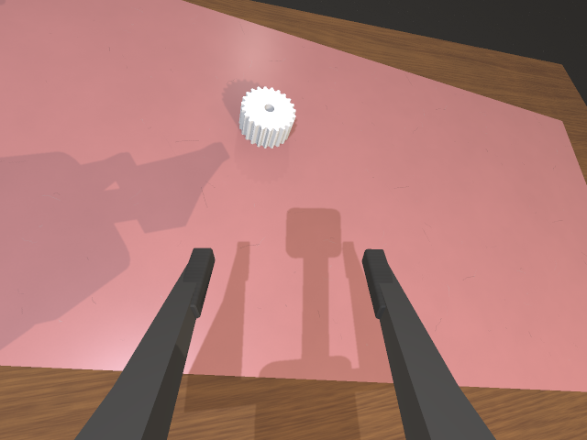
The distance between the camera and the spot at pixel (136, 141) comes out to 209 mm.
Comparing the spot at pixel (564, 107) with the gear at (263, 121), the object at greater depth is the spot at pixel (564, 107).
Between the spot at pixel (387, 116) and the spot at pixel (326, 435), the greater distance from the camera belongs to the spot at pixel (387, 116).
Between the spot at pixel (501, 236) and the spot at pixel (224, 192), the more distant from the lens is the spot at pixel (501, 236).
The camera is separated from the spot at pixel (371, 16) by 1697 mm.
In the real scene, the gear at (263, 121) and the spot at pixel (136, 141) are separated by 98 mm, point to point.
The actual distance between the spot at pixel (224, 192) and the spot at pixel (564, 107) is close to 495 mm.
